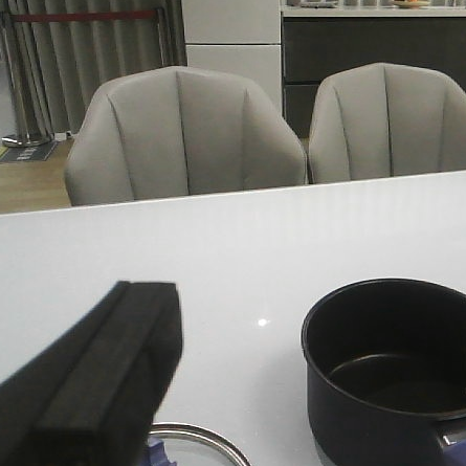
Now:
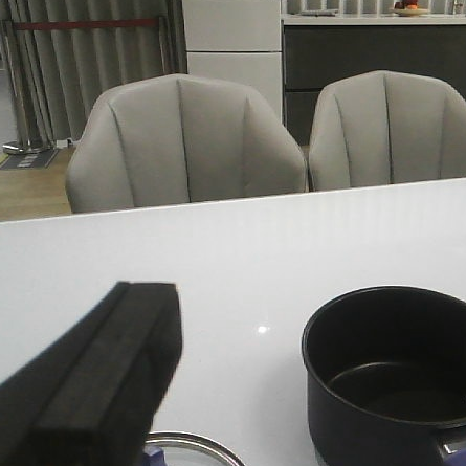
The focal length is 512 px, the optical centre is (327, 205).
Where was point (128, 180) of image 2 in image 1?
[127, 173]
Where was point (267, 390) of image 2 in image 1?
[267, 381]
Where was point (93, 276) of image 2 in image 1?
[93, 269]
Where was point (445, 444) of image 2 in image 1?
[445, 435]
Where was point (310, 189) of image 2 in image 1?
[309, 181]
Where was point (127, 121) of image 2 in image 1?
[126, 114]
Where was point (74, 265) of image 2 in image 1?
[74, 258]
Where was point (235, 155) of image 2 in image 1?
[234, 148]
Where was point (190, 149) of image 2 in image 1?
[189, 141]
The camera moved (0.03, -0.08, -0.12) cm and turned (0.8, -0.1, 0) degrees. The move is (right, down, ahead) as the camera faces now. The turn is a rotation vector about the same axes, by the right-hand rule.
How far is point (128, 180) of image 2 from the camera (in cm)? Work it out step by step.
Same point in image 1: (127, 173)
Lens distortion: small
Corrected for the turn = (127, 173) rotated by (-0.8, 0.1, 0) degrees = (128, 180)
Disparity in x = 128 - 128 = 0 px, too small to triangulate
Estimated depth ≈ 108.8 cm
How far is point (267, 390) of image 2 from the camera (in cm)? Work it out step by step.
Same point in image 1: (267, 381)
Lens distortion: small
Corrected for the turn = (267, 381) rotated by (-0.8, 0.1, 0) degrees = (268, 389)
Disparity in x = 268 - 267 = 1 px, too small to triangulate
Estimated depth ≈ 48.8 cm
